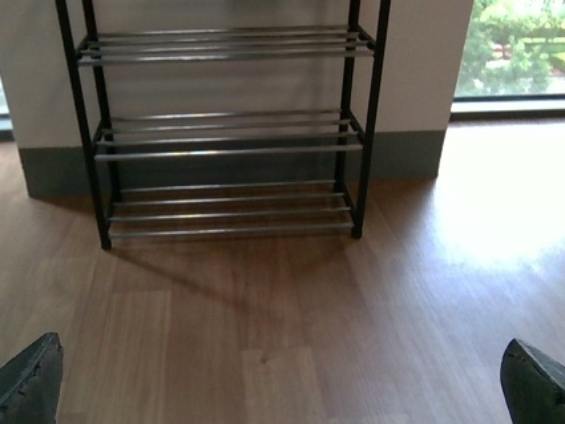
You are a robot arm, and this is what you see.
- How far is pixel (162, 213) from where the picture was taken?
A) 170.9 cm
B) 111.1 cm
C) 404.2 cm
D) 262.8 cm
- B
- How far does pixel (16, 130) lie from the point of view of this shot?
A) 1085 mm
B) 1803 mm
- A
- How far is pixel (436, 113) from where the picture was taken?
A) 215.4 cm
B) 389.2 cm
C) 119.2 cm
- C
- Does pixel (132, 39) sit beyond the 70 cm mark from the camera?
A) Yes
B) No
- A
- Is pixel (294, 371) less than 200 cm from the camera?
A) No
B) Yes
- B
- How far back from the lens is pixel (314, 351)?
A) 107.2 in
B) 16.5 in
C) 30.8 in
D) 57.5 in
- C
